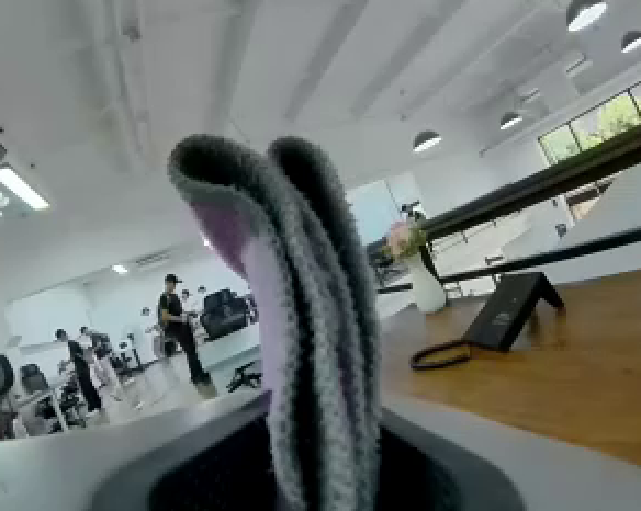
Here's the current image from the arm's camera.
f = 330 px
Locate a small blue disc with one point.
no small blue disc in view
